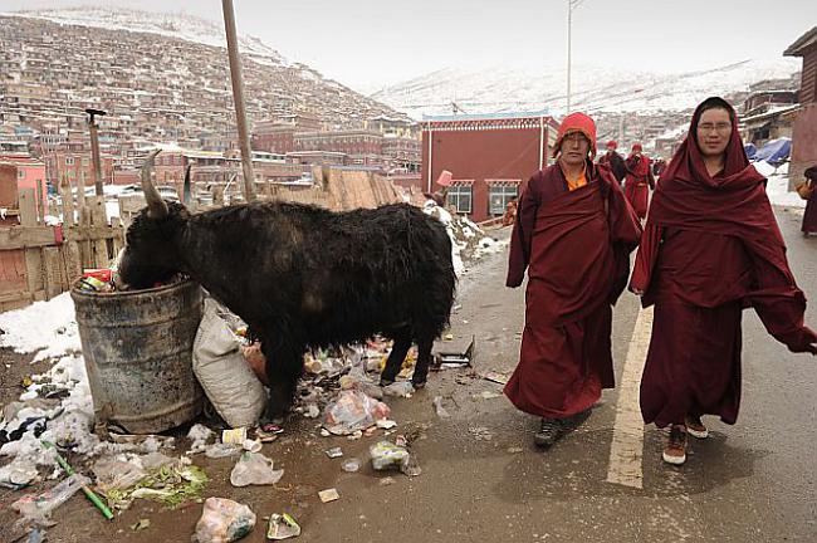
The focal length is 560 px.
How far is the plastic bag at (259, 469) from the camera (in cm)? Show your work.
Endpoints: (229, 475), (283, 471)
True size ≈ 27.1 cm
Apparent size = √((283 − 229)² + (475 − 471)²) = 54 px
Distance from the camera = focal length × true size ÷ apparent size = 560 × 27.1 ÷ 54 = 281.0 cm
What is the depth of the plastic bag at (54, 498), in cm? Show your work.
Endpoints: (14, 510), (87, 478)
True size ≈ 37.4 cm
Apparent size = √((87 − 14)² + (510 − 478)²) = 80 px
Distance from the camera = focal length × true size ÷ apparent size = 560 × 37.4 ÷ 80 = 261.8 cm
